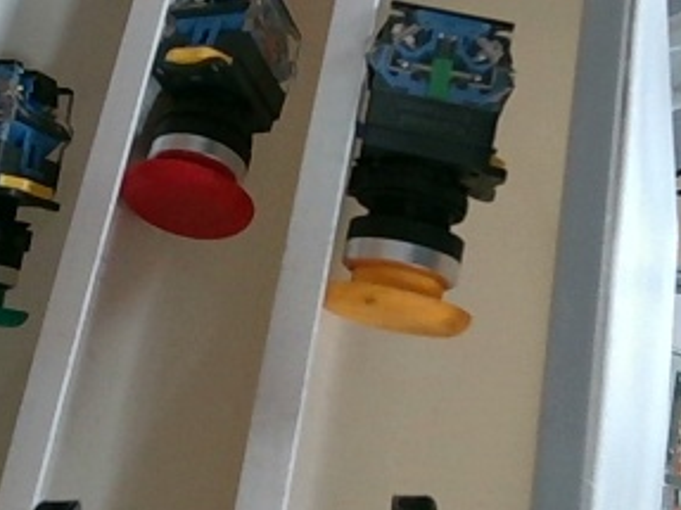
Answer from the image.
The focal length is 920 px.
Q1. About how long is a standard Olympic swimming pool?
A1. An Olympic swimming pool is 50 metres long.

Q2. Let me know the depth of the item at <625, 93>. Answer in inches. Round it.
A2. 8 inches

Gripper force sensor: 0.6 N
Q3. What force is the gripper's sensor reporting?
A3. The gripper's force sensor reads 0.6 N.

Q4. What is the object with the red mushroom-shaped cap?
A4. A push button switch

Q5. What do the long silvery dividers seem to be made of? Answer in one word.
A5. Metal

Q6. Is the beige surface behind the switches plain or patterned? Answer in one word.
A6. Plain

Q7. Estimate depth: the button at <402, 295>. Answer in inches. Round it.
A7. 9 inches

